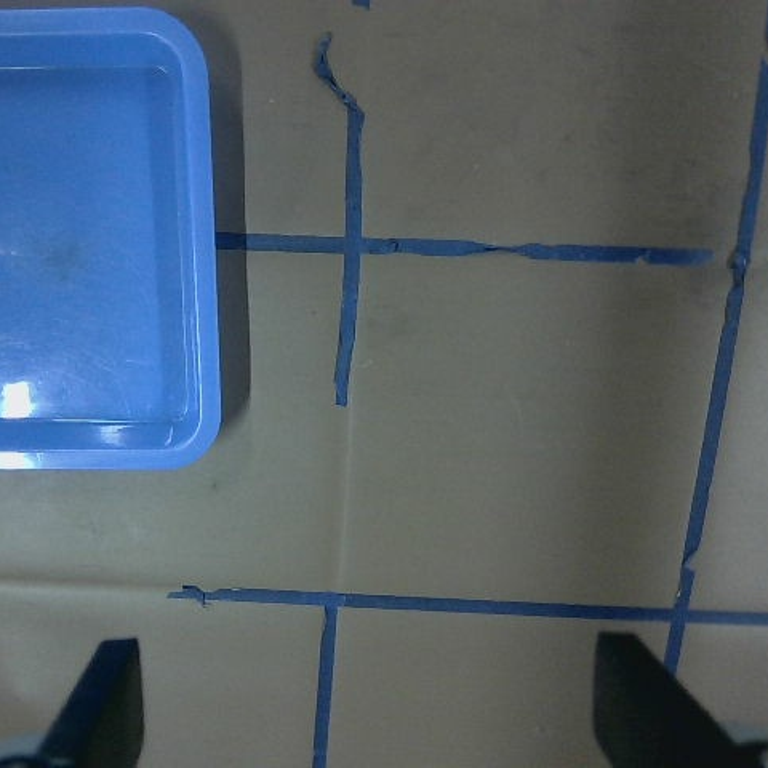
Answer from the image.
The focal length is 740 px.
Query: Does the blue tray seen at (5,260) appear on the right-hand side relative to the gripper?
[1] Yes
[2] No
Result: [2]
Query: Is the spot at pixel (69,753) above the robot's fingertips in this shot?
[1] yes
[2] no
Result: [2]
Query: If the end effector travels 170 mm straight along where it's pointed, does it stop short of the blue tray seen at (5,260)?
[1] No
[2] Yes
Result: [2]
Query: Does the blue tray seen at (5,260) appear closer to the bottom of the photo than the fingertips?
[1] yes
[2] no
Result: [2]
